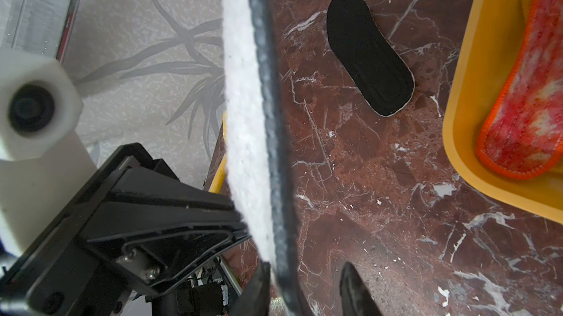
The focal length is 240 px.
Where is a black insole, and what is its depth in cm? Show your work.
Position in the image: (381, 74)
Edge pixels: (345, 67), (386, 41)
Apparent size = sqrt((386 - 345)^2 + (67 - 41)^2) = 49 px
True size ≈ 6.7 cm
Distance = focal length * true size / apparent size = 240 * 6.7 / 49 = 32.8 cm
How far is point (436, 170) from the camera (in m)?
0.268
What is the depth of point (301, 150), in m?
0.421
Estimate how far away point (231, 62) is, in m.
0.078
